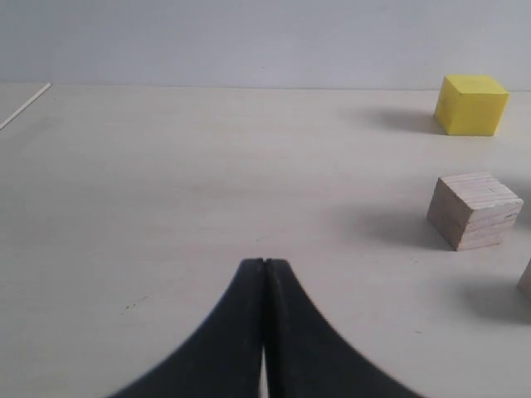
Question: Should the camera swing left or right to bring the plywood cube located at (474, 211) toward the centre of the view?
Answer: right

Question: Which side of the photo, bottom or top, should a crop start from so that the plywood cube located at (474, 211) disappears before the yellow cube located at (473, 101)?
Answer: bottom

